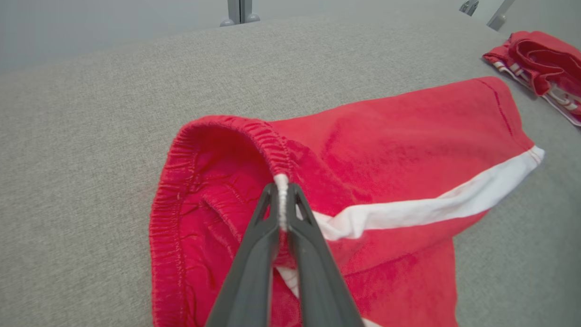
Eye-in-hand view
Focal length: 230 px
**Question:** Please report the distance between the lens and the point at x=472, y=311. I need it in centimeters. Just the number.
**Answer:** 14.8

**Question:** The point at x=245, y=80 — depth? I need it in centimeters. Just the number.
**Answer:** 23.7

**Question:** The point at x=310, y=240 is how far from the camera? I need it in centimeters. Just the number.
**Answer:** 7.0

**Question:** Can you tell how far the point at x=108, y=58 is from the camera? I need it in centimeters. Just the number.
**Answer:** 24.7

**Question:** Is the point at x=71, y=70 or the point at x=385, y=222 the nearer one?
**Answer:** point at x=385, y=222

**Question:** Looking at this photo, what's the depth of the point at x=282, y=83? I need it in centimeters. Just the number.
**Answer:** 24.0

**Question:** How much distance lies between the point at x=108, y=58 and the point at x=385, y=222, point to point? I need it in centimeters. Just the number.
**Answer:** 31.8

